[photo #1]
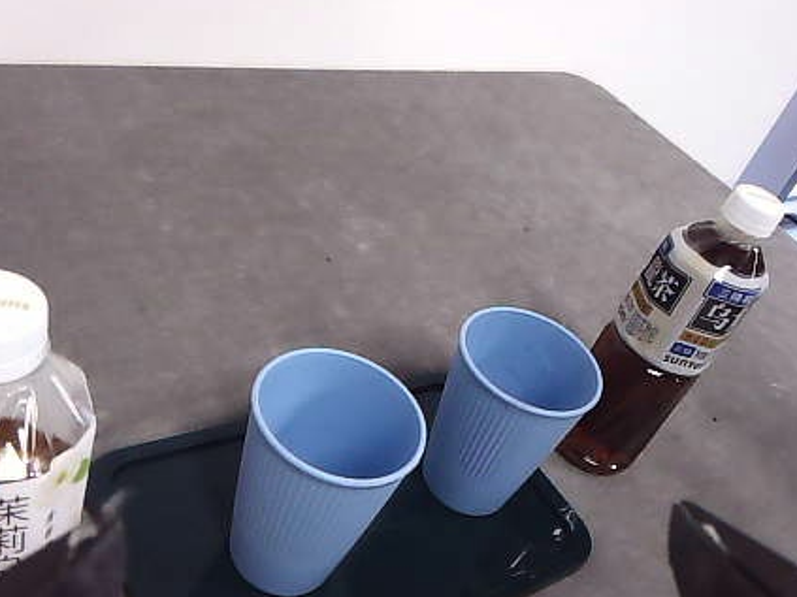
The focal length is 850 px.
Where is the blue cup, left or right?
right
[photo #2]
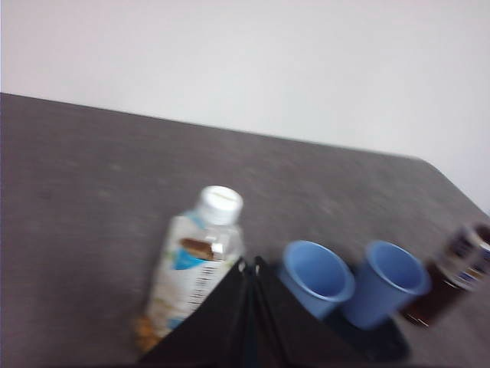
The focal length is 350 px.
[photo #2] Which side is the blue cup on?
right
